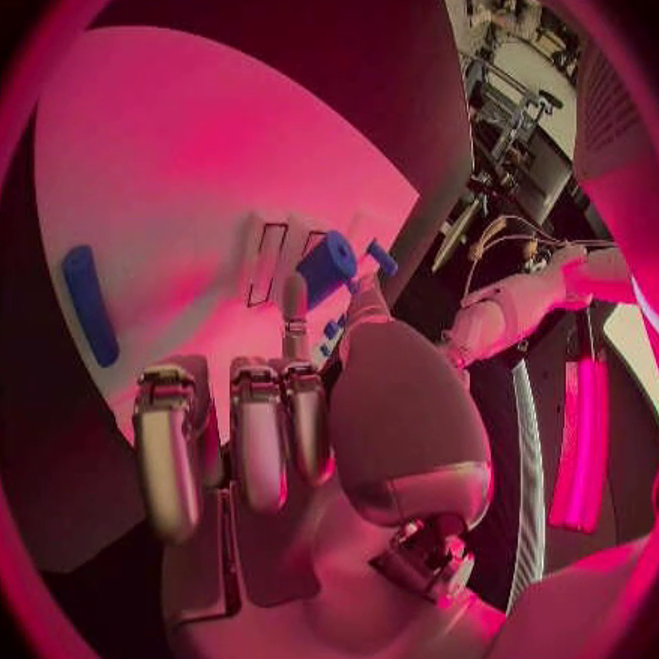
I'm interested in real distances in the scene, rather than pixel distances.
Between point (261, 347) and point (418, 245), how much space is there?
17.97 inches

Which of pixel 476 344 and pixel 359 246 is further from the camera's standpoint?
pixel 476 344

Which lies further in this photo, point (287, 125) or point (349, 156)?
point (349, 156)

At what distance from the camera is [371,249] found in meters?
0.24

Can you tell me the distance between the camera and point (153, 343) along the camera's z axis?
0.336 ft

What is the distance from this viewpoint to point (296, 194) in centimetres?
12.7

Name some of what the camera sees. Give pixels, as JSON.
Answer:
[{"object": "short blue cylinder", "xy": [327, 261]}]

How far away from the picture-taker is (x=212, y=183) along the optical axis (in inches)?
3.23

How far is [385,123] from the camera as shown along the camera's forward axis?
136mm

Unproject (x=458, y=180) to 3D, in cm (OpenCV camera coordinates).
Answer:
(33.5, -31.5, 41.1)

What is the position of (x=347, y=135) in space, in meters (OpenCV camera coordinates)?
(0.013, -0.113, 0.121)

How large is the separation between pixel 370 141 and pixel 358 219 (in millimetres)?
70

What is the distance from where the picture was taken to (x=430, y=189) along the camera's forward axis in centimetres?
30.5

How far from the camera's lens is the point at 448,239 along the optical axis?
1445 millimetres

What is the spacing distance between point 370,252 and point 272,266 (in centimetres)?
14.9

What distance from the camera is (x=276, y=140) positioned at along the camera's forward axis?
9.2cm

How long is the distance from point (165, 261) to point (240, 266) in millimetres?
52

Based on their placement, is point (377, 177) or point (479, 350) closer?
point (377, 177)
